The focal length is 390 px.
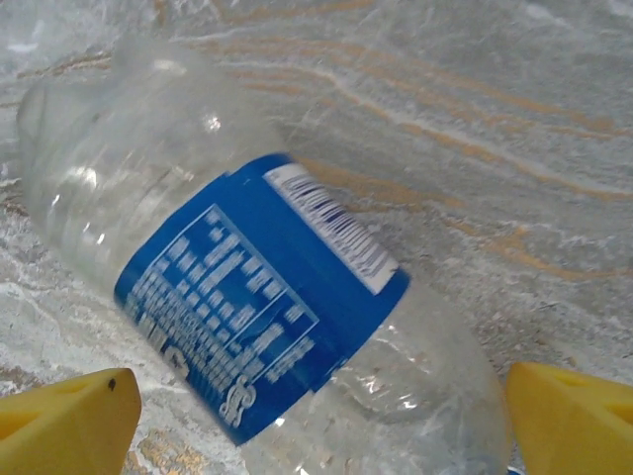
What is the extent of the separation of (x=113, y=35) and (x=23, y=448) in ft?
0.472

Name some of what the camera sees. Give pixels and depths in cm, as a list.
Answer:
- blue-labelled bottle (257, 307): 7.1 cm

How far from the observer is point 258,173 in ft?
0.263

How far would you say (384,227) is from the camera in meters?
0.123

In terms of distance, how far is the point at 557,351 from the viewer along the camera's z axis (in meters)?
0.111

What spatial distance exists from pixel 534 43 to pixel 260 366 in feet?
0.393

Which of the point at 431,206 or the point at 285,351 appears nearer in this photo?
the point at 285,351

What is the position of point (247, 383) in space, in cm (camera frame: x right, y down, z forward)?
(-1.3, 2.7, 7.0)

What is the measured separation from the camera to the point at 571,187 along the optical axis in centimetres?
11.1

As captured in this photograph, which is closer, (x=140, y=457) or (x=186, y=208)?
(x=186, y=208)

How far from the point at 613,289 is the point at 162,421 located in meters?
0.151

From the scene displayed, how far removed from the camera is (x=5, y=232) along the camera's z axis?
6.07 inches

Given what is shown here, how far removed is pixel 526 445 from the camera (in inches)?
3.36

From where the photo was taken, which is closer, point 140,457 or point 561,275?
point 561,275

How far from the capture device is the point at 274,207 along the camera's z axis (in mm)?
77

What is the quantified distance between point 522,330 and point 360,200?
0.203ft

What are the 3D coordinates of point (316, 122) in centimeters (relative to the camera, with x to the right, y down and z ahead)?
(-0.1, -3.8, 12.8)

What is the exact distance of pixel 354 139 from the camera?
0.125 m
